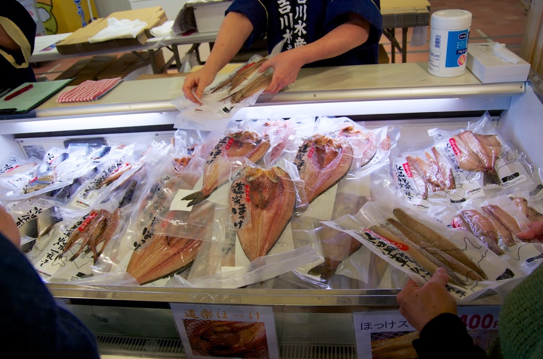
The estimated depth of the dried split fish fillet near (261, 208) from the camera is 130 cm.
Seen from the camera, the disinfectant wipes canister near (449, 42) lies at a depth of 142 cm.
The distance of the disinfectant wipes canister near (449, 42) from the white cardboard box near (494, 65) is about 15 cm.
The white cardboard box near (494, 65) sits 141 cm from the camera.
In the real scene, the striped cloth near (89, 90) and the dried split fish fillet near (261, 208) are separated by 84 cm, point to point.
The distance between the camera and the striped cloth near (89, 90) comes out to 171 cm.
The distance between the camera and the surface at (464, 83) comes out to 144 cm.
